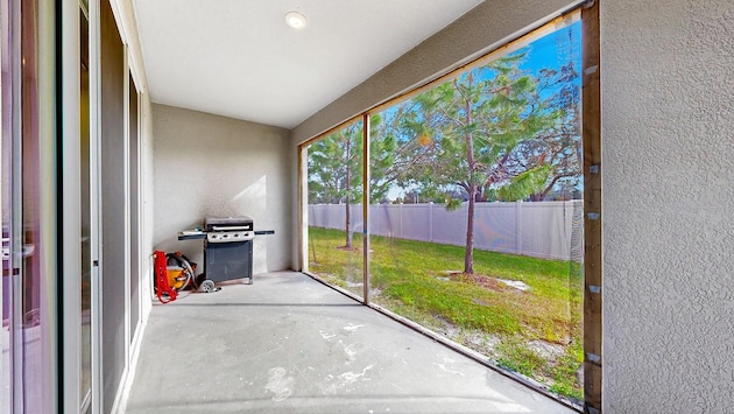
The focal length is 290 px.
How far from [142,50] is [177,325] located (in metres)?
2.70

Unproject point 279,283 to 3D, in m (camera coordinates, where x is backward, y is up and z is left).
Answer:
(-4.52, -1.18, 1.36)

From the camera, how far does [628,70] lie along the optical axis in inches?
58.9

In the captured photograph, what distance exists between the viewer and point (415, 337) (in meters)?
2.71

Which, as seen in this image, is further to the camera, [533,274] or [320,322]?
[320,322]

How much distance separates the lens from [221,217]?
4.72m

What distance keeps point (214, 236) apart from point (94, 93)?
3.05 meters

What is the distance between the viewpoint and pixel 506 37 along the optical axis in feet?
6.60

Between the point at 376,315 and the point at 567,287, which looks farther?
the point at 376,315

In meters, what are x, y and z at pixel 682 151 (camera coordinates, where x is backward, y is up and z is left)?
(-1.35, 0.25, -1.43)

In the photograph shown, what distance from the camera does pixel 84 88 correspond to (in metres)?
1.18

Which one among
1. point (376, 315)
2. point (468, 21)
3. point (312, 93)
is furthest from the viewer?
point (312, 93)

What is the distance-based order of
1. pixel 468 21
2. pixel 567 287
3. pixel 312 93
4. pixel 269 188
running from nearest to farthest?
pixel 567 287 < pixel 468 21 < pixel 312 93 < pixel 269 188

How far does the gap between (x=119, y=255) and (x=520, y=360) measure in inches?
108

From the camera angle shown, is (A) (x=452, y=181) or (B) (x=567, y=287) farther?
(A) (x=452, y=181)

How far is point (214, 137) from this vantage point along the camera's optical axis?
15.5ft

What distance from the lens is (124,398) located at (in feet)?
5.84

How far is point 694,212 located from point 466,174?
132 cm

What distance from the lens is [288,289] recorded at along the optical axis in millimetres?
4203

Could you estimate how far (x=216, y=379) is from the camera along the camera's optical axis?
202 centimetres

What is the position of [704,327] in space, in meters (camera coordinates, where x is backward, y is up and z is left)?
(-1.29, -0.52, -1.46)

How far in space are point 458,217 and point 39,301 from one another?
7.93 ft

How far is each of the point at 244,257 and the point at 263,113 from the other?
2.25 m
